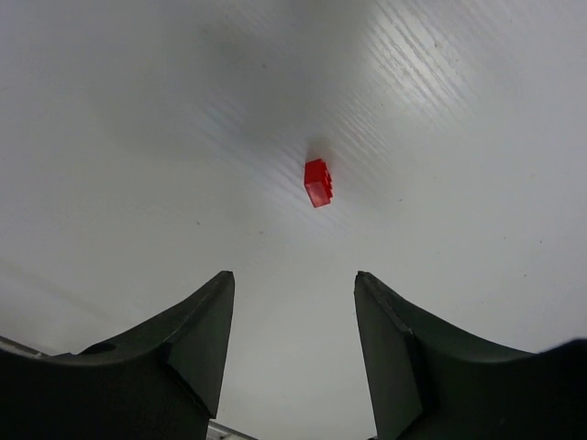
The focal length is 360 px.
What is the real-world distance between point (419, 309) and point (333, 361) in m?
0.244

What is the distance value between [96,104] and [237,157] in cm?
7.7

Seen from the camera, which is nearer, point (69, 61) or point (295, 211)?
point (69, 61)

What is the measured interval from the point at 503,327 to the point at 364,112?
0.217 m

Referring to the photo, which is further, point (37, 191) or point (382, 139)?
point (37, 191)

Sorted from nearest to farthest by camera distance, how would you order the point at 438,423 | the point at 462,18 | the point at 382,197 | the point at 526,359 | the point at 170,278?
the point at 526,359 → the point at 438,423 → the point at 462,18 → the point at 382,197 → the point at 170,278

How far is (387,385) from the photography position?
9.6 centimetres

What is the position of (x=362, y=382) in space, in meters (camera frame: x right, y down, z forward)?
(0.060, 0.151, 0.344)

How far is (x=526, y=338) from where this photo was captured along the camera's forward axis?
0.294 m

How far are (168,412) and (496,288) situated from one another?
0.828 ft

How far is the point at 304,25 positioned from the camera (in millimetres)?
161

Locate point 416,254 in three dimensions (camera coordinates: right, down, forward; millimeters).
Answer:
(78, 20, 242)

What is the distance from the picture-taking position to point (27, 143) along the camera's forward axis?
202mm

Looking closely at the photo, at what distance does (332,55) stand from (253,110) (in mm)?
48

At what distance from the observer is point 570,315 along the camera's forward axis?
27.4 cm

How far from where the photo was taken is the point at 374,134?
192 mm

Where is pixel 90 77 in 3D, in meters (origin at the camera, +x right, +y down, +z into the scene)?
(-0.105, -0.074, 0.179)

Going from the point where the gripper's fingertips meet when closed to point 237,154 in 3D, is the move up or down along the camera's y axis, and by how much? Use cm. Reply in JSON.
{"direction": "up", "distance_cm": 6.1}

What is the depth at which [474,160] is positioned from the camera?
199mm

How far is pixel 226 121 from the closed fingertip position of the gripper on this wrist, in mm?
94

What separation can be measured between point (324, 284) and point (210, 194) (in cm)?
10.5

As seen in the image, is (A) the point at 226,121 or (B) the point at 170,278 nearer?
(A) the point at 226,121

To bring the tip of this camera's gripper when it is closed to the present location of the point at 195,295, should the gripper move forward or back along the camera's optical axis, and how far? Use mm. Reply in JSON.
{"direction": "back", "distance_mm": 38}

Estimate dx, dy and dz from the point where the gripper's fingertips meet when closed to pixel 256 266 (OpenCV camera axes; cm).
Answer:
(-2.8, 0.8, 10.6)

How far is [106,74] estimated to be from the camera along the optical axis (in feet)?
0.583

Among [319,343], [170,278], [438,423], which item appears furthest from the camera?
[319,343]

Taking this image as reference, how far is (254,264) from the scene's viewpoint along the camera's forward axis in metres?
0.253
